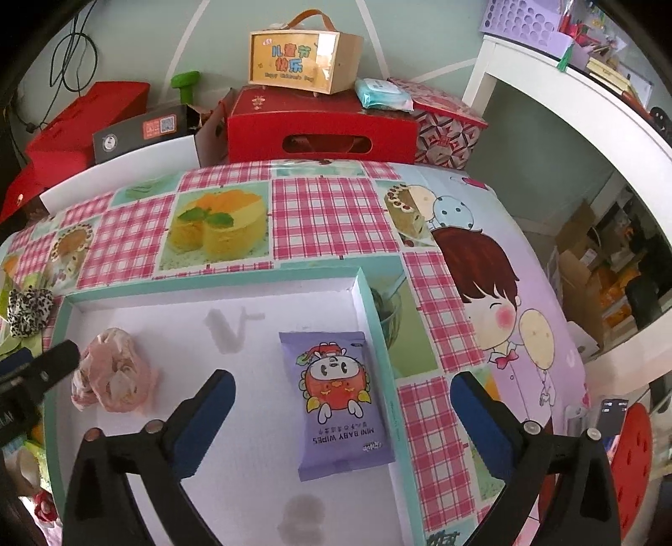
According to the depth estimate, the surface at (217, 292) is 190 mm from the camera.
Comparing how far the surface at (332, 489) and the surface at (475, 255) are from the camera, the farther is the surface at (475, 255).
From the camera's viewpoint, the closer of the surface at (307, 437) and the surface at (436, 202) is the surface at (307, 437).
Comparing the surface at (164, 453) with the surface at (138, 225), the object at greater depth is the surface at (138, 225).
